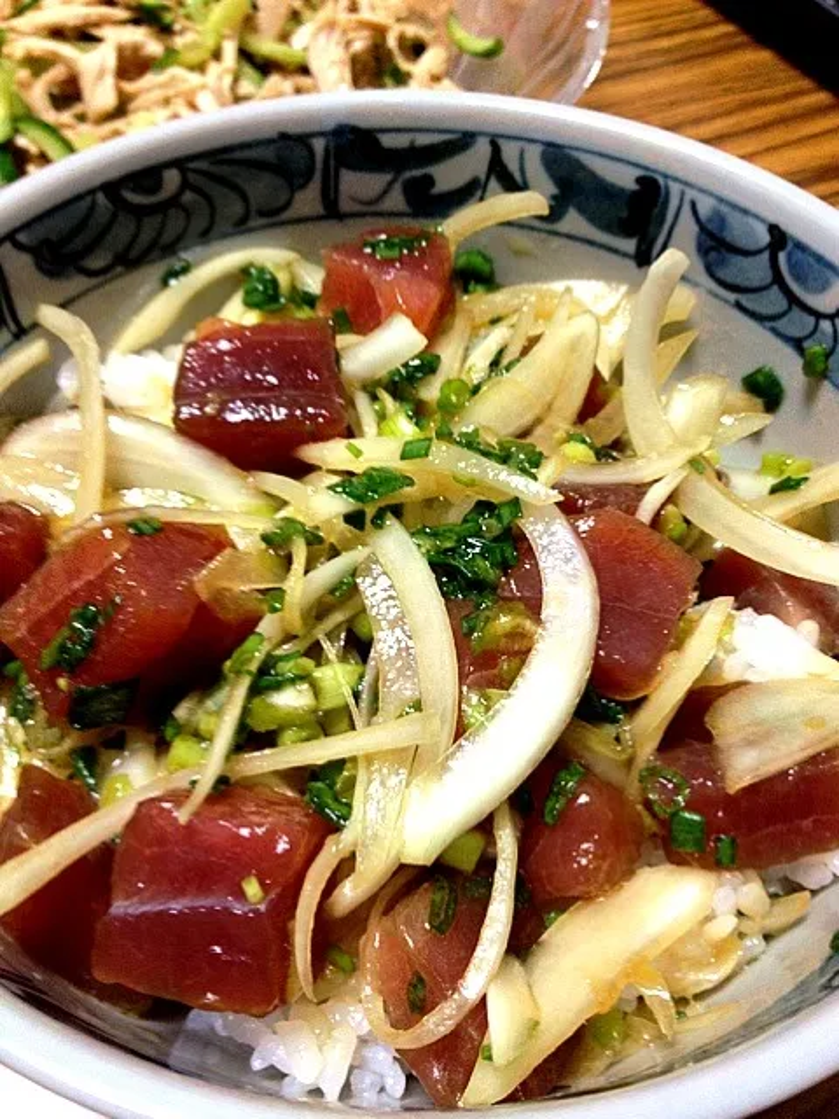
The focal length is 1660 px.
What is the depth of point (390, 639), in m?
0.220
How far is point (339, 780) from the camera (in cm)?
21.9
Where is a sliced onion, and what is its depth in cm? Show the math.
Pixel: (525, 703)
Edge pixels: (427, 864), (584, 553)
Apparent size = sqrt((584 - 427)^2 + (864 - 553)^2) = 348 px
Real size ≈ 4.4 cm
Distance from the camera = focal length * real size / apparent size = 1660 * 4.4 / 348 = 21.0 cm
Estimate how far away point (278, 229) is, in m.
0.280
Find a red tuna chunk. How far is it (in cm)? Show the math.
Pixel: (208, 901)
Edge pixels: (144, 992), (282, 794)
Apparent size = sqrt((282 - 144)^2 + (992 - 794)^2) = 241 px
Real size ≈ 3.0 cm
Distance from the camera = focal length * real size / apparent size = 1660 * 3.0 / 241 = 20.7 cm
